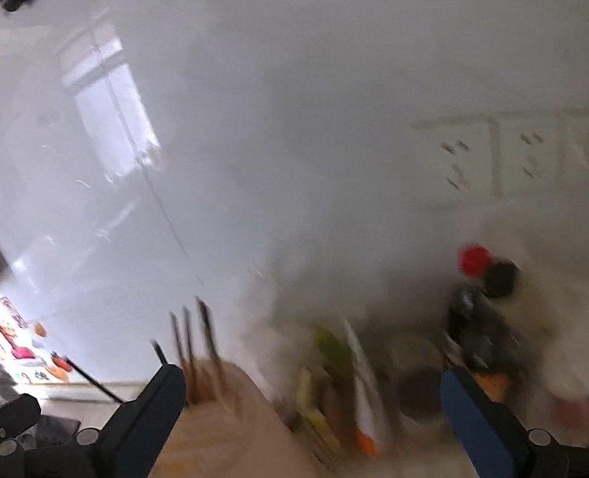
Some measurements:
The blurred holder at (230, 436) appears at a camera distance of 23.0cm.
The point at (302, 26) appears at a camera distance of 26.2cm.
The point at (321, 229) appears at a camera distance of 36.3cm.
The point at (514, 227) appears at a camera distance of 33.0cm.
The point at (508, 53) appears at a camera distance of 24.4cm.
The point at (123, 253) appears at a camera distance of 39.8cm.
